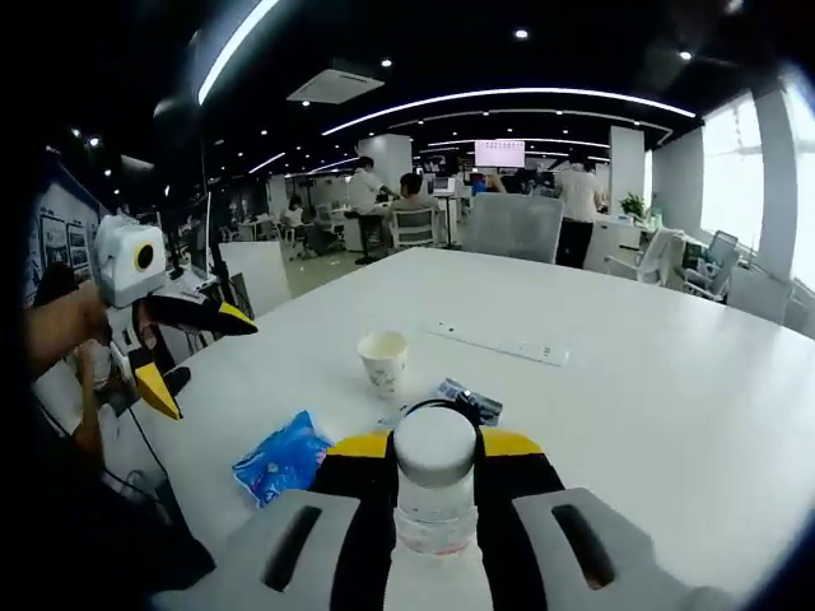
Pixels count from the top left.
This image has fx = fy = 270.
Can you estimate how long the paper cup at (383,350) is? -> approximately 99 millimeters
Quick check: width of the paper cup at (383,350)? -> approximately 57 millimeters
What's the distance to the white cap at (434,439) from the camera position? -> approximately 96 millimeters
Compute the depth of the paper cup at (383,350) in camera coordinates. -> approximately 399 millimeters
